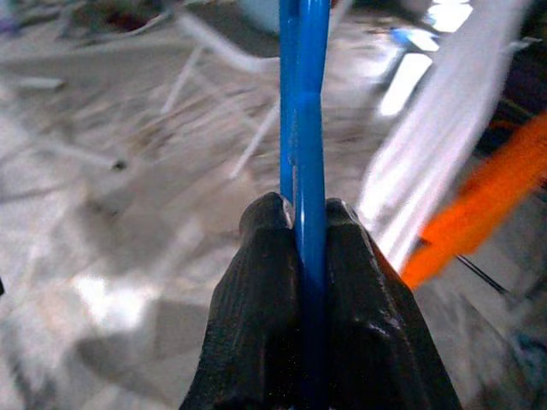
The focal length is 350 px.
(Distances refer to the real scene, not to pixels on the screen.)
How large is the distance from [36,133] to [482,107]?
1.172 meters

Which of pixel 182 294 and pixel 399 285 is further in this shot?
pixel 182 294

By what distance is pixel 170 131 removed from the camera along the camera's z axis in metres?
1.201

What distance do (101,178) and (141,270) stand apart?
0.323m

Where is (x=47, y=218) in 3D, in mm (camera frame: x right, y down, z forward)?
(-588, 41, 889)

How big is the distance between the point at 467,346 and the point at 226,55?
1002mm

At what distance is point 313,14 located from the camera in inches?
2.85

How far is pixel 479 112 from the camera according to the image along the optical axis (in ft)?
1.674

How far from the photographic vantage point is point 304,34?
7.5cm

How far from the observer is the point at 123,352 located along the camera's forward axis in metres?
0.751

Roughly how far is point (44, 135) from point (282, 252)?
1.236 meters

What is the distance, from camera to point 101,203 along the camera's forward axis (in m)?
0.951

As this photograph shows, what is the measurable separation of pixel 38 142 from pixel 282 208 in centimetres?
120.2

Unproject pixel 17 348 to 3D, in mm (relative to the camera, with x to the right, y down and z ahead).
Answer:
(-527, 298, 707)

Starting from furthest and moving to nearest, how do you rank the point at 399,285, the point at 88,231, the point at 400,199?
the point at 88,231, the point at 400,199, the point at 399,285

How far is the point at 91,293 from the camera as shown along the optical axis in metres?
0.806

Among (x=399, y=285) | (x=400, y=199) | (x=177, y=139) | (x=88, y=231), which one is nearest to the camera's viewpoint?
(x=399, y=285)

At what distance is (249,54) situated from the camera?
0.882 meters

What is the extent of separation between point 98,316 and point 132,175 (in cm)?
42.7

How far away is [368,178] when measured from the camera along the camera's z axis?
749 mm

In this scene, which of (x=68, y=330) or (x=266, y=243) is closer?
(x=266, y=243)

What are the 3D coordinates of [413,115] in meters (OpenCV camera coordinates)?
(0.253, -0.158, 0.631)

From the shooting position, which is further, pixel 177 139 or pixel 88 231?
pixel 177 139
